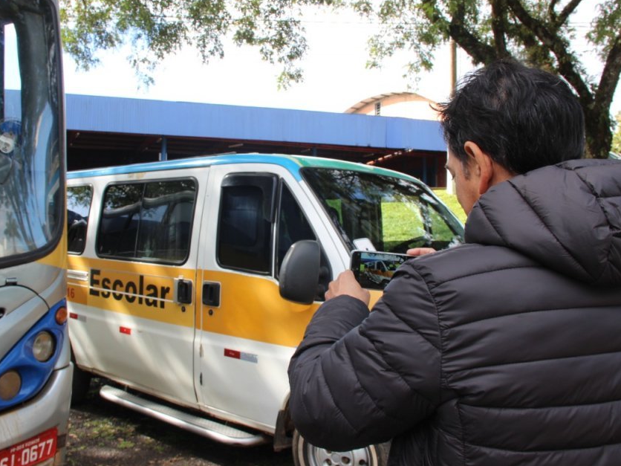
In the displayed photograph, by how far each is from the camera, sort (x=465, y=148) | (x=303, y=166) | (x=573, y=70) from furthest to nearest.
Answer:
(x=573, y=70), (x=303, y=166), (x=465, y=148)

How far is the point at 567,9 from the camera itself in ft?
33.1

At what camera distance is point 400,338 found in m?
1.20

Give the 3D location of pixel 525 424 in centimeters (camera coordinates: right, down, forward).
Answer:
(42, 38, 118)

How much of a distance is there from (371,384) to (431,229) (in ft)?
10.2

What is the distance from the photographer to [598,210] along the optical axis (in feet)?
3.86

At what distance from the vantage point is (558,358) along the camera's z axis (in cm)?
119

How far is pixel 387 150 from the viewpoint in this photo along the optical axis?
25.7 meters

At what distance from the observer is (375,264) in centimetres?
249

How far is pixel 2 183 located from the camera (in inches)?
116

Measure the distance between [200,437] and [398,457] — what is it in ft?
13.1

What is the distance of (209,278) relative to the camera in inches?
164

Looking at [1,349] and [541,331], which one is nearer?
[541,331]

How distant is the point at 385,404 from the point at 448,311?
0.23 meters

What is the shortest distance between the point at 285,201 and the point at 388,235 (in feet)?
2.51

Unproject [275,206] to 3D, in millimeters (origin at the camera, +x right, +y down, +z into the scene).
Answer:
(-232, -178, 3908)

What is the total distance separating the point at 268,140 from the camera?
22.9 meters

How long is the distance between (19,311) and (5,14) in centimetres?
159

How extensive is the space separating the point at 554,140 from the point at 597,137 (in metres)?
9.00

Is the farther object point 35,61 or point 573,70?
point 573,70

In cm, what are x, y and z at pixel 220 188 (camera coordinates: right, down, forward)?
(-65, -32, 424)

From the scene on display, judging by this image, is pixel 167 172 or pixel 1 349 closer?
pixel 1 349

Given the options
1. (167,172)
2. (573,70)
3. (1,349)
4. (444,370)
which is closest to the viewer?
(444,370)
